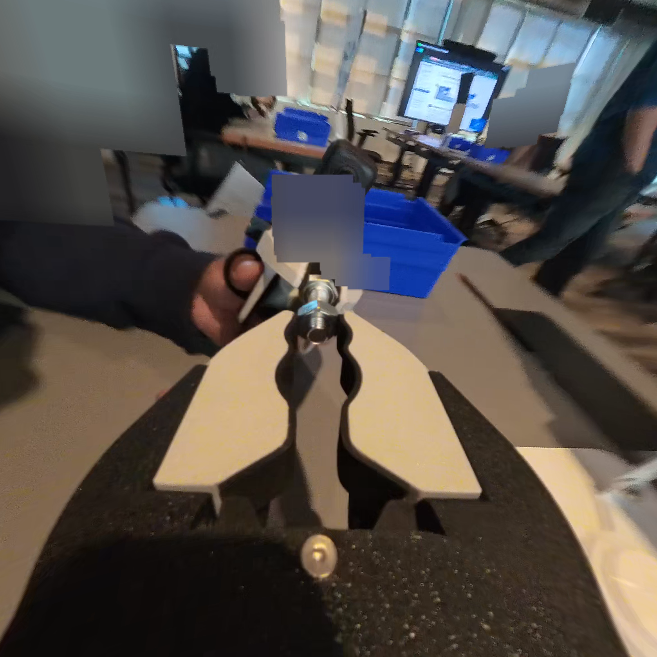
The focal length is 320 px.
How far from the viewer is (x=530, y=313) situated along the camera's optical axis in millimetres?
533

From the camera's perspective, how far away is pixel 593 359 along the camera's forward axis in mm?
454

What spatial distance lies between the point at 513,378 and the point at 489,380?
0.037 meters

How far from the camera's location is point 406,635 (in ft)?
0.138

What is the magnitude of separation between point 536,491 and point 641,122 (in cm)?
188.6

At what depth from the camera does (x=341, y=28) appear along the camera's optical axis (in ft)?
16.743

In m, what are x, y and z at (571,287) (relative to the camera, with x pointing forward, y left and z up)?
(3.012, -2.228, 0.373)

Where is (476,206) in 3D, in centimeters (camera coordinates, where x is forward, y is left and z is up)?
(305.1, -137.6, 114.7)

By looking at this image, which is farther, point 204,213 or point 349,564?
point 204,213

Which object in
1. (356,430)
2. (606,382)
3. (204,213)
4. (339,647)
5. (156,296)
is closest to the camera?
(339,647)

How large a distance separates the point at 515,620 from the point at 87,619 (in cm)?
5.9

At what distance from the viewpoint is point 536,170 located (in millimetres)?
3471

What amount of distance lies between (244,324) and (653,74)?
6.139ft

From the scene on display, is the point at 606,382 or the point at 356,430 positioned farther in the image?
the point at 606,382

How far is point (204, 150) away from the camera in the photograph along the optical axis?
1.686 meters

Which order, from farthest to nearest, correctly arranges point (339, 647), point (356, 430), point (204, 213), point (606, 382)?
point (204, 213) > point (606, 382) > point (356, 430) > point (339, 647)

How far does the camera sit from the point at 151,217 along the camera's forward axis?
54.6 centimetres

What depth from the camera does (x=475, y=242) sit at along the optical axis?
11.465 ft

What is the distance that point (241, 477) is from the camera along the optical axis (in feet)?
0.209

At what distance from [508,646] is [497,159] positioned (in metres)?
3.630

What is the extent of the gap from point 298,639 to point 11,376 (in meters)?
0.321

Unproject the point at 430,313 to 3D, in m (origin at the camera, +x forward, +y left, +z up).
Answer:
(0.466, -0.146, 0.021)

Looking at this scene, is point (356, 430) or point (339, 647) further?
point (356, 430)
